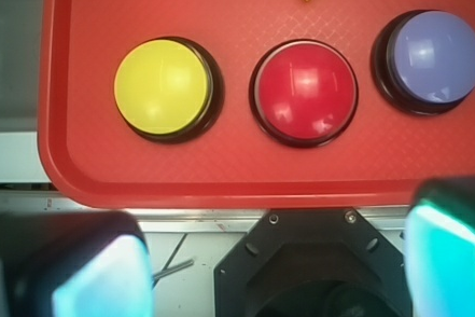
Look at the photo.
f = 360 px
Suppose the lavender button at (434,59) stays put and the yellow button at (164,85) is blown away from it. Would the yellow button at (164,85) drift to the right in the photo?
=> no
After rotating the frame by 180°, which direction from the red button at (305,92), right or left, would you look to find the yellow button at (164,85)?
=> right
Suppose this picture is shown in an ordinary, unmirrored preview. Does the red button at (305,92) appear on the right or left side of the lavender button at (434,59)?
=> left
